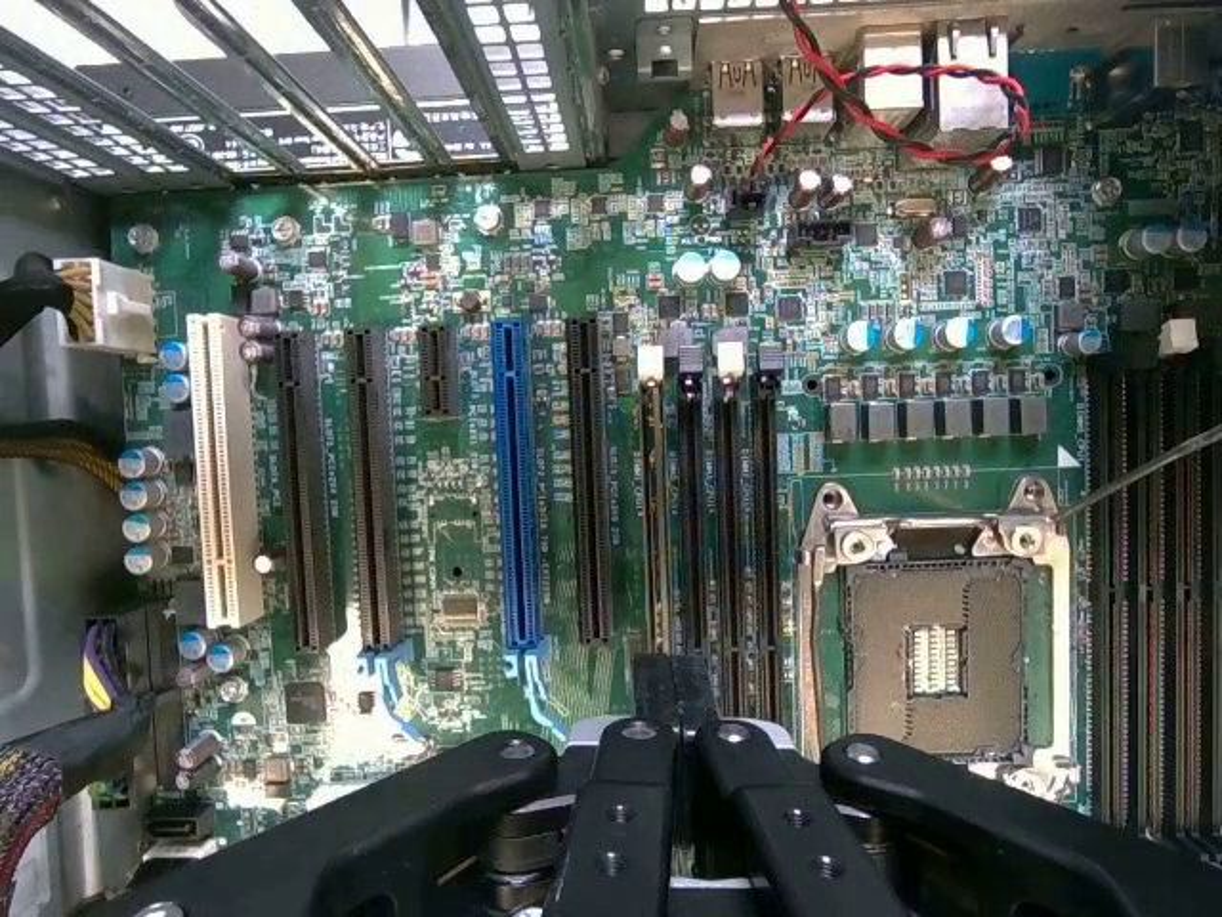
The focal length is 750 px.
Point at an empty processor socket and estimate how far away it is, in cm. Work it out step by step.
Pixel: (936, 650)
Edge pixels: (850, 660), (1022, 660)
Apparent span = 1022 - 850 = 172 px
True span: about 4.9 cm
Distance from the camera = focal length * true span / apparent span = 750 * 4.9 / 172 = 21.4 cm
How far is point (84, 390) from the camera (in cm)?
21.1
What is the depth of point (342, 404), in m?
0.22
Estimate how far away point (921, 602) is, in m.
0.21
